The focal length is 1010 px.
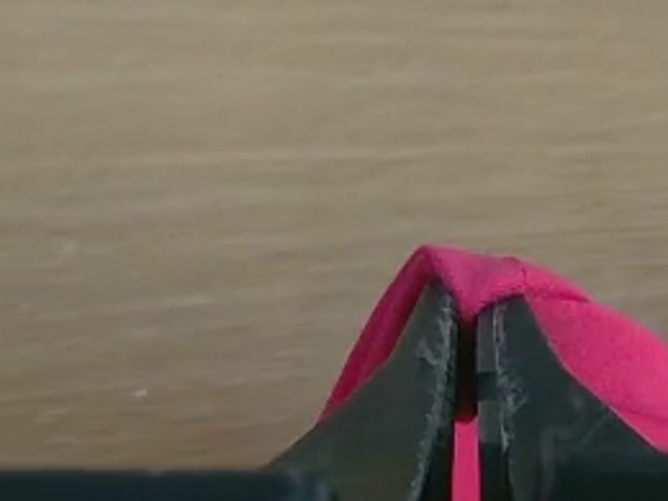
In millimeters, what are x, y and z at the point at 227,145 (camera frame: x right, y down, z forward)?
(-50, -51, 498)

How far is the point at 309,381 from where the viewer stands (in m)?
0.488

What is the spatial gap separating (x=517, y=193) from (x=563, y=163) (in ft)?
0.119

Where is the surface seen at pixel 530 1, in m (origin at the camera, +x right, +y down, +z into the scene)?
(0.113, -0.144, 0.568)

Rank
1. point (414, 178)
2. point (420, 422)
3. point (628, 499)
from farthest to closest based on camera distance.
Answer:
point (414, 178) → point (420, 422) → point (628, 499)

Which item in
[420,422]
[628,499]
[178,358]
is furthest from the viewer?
[178,358]

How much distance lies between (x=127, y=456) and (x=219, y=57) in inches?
7.53

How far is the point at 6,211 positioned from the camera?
1.521ft

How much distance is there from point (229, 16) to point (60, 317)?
0.546 feet

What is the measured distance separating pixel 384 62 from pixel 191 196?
0.126 metres

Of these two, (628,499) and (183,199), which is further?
(183,199)

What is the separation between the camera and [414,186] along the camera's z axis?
0.524m

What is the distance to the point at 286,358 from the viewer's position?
0.486 metres

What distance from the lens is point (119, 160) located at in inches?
18.98

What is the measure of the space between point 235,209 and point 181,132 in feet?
0.146

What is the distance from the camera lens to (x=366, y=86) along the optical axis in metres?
0.527

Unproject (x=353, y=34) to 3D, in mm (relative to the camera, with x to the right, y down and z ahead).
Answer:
(11, -114, 530)

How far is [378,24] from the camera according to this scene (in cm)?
53.6

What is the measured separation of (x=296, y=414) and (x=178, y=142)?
0.139 meters

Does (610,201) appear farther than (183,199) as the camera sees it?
Yes

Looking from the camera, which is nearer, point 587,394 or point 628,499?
point 628,499

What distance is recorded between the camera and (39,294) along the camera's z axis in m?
0.461

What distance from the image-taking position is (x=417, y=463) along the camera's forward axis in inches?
3.37
